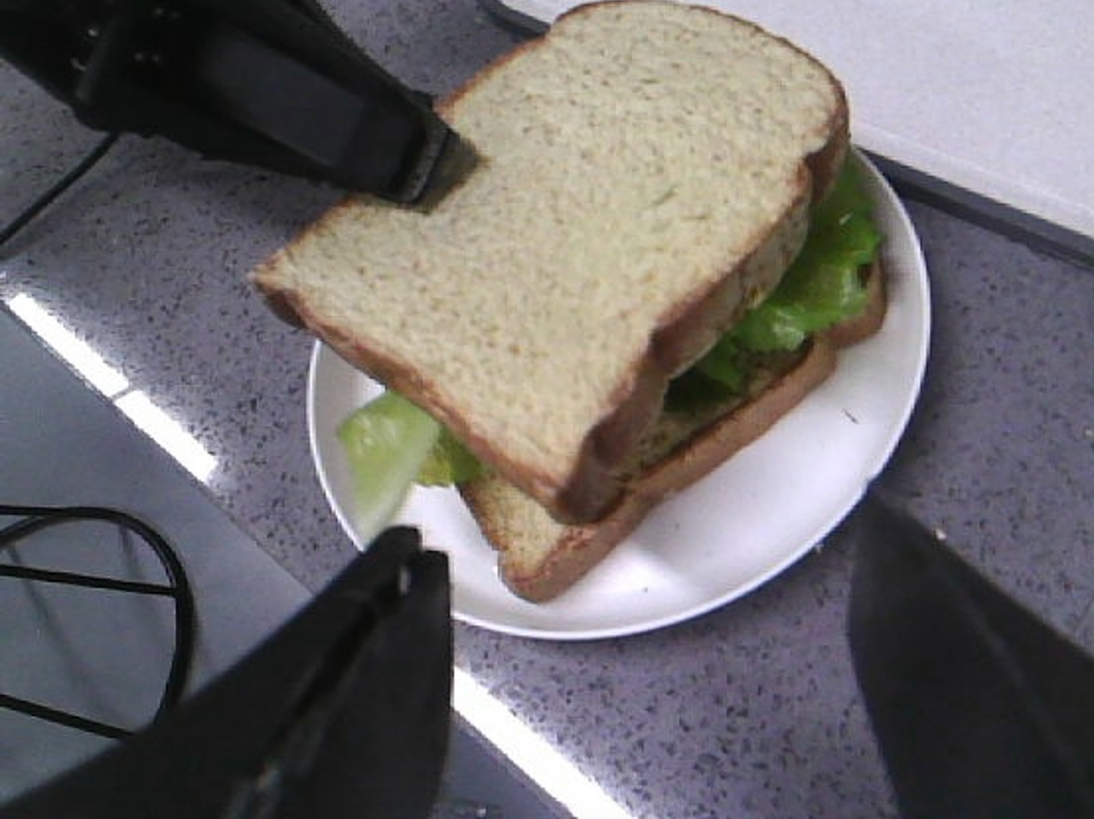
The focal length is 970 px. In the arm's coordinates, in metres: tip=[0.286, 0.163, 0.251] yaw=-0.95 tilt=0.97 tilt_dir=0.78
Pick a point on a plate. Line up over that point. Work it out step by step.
Plate: at (707, 543)
Going straight down, the gripper lands at: (787, 780)
Offset right in the image: about -0.014 m
Offset up in the image: about 0.057 m
Image right, in the arm's axes = (cos(yaw), sin(yaw)) = (cos(-0.95), sin(-0.95)) = (0.582, -0.813)
Image up, in the arm's axes = (-sin(yaw), cos(yaw)) = (0.813, 0.582)
Move = offset right * image right + offset up * image up = -0.014 * (0.582, -0.813) + 0.057 * (0.813, 0.582) = (0.038, 0.045) m
New position = tip + move = (0.286, 0.163) + (0.038, 0.045) = (0.324, 0.208) m
Distance to move = sqrt(0.038^2 + 0.045^2) = 0.059 m
Lined up before the move (within 0.02 m)? 0.059 >= 0.02, so no
